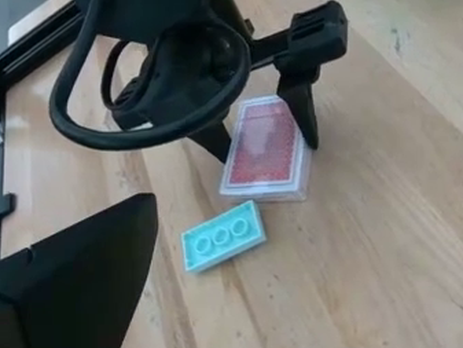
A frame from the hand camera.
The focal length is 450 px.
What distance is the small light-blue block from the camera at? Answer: 33.1 centimeters.
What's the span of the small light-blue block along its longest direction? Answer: 6.7 centimeters.
